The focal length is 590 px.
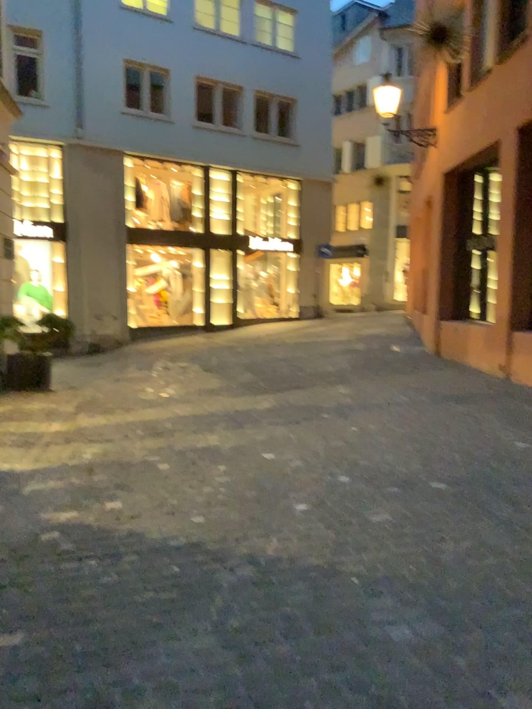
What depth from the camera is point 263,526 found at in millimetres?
3111

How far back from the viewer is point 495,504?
3275mm

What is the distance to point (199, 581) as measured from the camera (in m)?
2.55

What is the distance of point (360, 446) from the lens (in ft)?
15.2

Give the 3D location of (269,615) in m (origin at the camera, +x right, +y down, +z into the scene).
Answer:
(0.01, 1.03, 2.26)

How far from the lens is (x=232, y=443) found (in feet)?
16.1

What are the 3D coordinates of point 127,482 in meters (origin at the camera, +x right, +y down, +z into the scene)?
(-0.92, 0.91, 3.94)

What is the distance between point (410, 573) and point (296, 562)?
19.9 inches

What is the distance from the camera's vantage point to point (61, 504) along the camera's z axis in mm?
3572

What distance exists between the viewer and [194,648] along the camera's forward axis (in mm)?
2082

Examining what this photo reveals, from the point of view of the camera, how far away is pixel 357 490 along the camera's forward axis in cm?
359

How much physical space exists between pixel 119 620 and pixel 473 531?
1731mm

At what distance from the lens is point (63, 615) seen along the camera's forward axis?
91.9 inches

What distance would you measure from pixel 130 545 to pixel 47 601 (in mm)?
547

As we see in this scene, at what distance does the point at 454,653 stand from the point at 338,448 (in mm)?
2617

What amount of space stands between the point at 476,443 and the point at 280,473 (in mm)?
1591

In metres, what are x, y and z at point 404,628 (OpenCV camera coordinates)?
(0.51, 1.02, 2.13)
